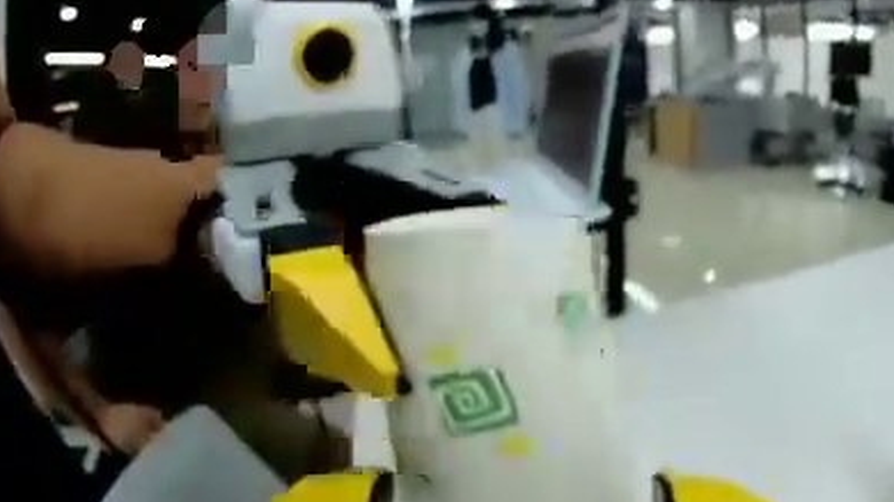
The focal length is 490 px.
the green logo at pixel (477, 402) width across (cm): 1.5
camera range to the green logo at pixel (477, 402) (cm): 9.5
